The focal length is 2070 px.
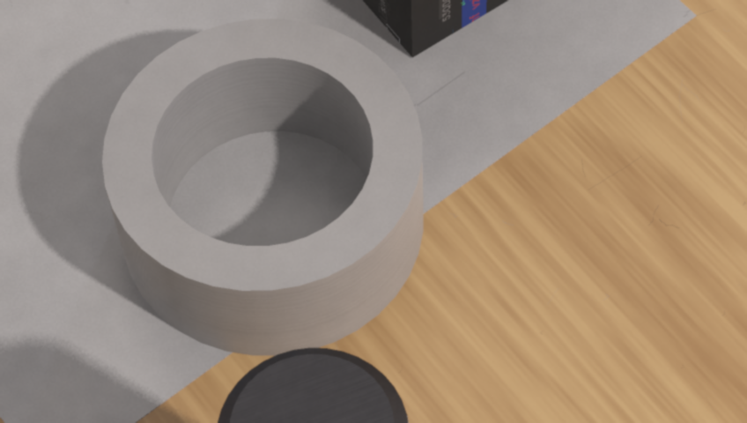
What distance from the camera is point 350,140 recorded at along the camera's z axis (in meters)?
0.749

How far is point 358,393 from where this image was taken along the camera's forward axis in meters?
0.566

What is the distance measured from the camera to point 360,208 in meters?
0.694

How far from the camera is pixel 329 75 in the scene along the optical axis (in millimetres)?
723

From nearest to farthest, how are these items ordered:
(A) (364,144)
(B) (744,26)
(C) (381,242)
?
(C) (381,242) → (A) (364,144) → (B) (744,26)

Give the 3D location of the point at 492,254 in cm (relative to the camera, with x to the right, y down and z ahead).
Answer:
(4.3, 1.5, 73.9)

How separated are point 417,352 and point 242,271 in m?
0.075

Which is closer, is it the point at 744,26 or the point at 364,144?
the point at 364,144

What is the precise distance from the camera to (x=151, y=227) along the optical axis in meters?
0.693

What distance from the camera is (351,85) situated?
2.360ft

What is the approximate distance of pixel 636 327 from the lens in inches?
28.46

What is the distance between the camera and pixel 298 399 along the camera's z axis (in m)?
0.565

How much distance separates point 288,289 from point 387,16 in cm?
14.5

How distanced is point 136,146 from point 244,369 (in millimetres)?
86

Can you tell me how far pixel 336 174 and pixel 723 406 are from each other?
0.538 feet

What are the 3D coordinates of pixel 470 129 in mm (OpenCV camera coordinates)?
(36, -31, 766)

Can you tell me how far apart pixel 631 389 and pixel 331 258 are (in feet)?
0.378

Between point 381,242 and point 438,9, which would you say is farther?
point 438,9

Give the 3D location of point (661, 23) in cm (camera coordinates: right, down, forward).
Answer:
(11.0, -7.2, 78.7)

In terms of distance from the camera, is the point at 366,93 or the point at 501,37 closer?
the point at 366,93

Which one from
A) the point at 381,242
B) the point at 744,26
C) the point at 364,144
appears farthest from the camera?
the point at 744,26

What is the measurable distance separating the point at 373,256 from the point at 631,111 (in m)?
0.133

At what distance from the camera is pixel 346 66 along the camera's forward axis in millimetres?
723
